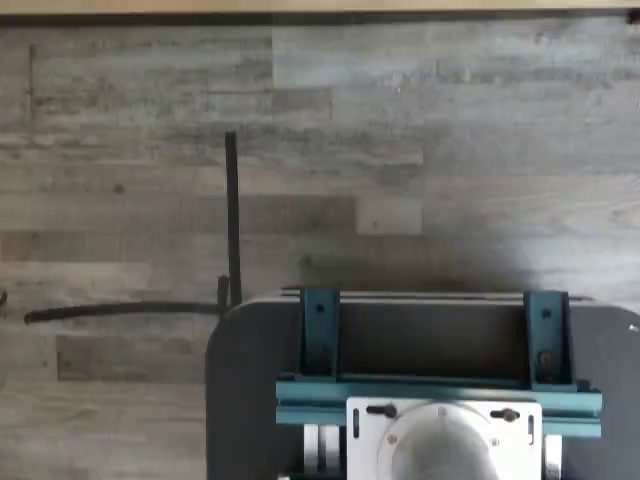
What's the range from the camera to the surface at (50, 312) in m? Round it. Return JSON.
Answer:
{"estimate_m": 1.06}
Is the teal-bracketed mount seen at (440, 395) further away from the camera than the surface at (447, 261)? Return JSON.
Answer:
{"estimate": false}
Could you tell me how far apart the surface at (586, 102) and the teal-bracketed mount seen at (440, 395) really are in m? Round it. Return JSON.
Answer:
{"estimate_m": 0.58}
How distant is the surface at (80, 79) from the surface at (50, 312) in m? Round it. Return JSON.
Answer:
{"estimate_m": 0.40}
Tell me the distance from the viewpoint to the surface at (586, 102). Give it in m. Round it. Return JSON.
Answer:
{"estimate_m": 0.93}
Where along the depth axis is the surface at (559, 195), counting from the camera in m? Round it. Return JSON.
Answer:
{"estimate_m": 0.95}
